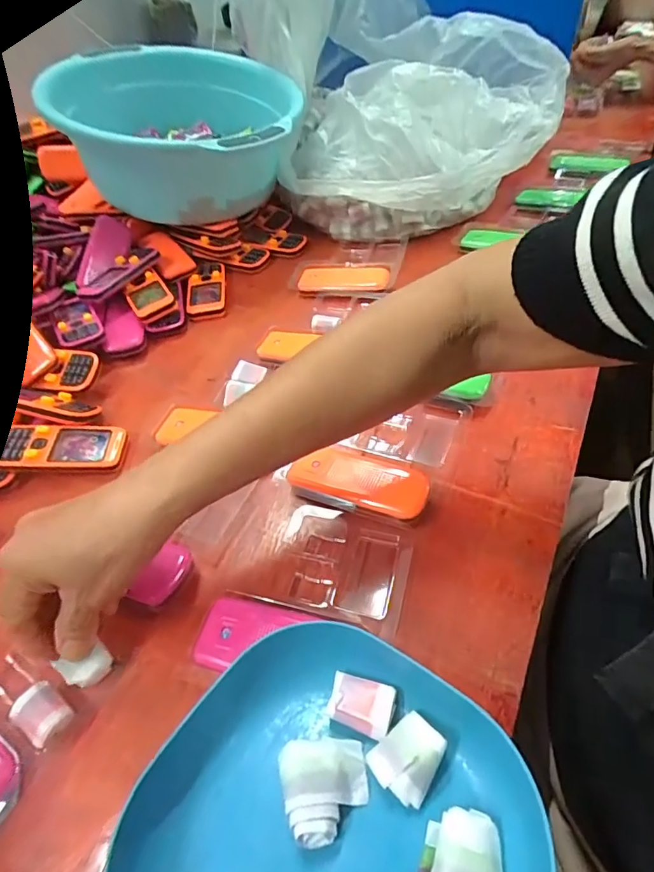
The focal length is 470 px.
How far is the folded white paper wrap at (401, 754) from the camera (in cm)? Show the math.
Endpoints: (437, 730), (384, 788)
Actual size ≈ 3.4 cm
Size in pixels = √((437 - 384)² + (788 - 730)²) = 79 px
Distance from the camera = focal length × actual size / size in pixels = 470 × 3.4 / 79 = 20.2 cm
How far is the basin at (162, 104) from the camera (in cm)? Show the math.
Endpoints: (32, 103), (303, 103)
Actual size ≈ 33.9 cm
Size in pixels = 303 - 32 = 271 px
Distance from the camera = focal length × actual size / size in pixels = 470 × 33.9 / 271 = 58.8 cm
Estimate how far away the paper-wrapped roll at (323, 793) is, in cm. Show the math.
Endpoints: (323, 738), (323, 847)
Actual size ≈ 4.5 cm
Size in pixels = 847 - 738 = 109 px
Distance from the camera = focal length × actual size / size in pixels = 470 × 4.5 / 109 = 19.4 cm
